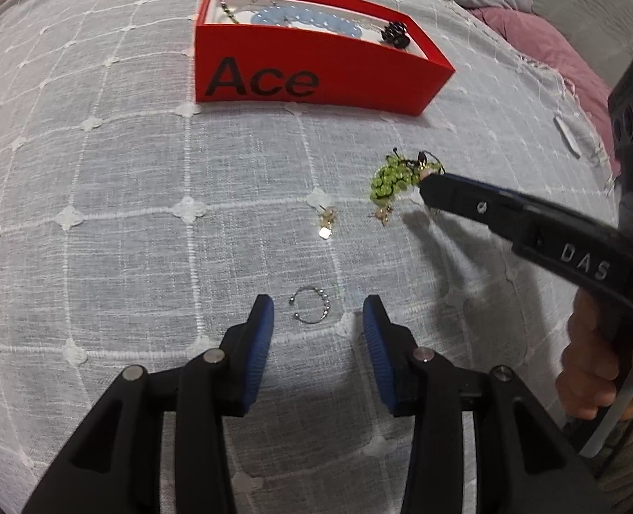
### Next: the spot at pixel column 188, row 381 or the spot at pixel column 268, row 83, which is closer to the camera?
The spot at pixel column 188, row 381

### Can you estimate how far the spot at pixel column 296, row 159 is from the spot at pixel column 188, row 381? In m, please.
About 0.130 m

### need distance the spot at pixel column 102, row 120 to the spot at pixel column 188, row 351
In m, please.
About 0.154 m

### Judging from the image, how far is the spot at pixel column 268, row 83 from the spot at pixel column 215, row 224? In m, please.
About 0.095 m

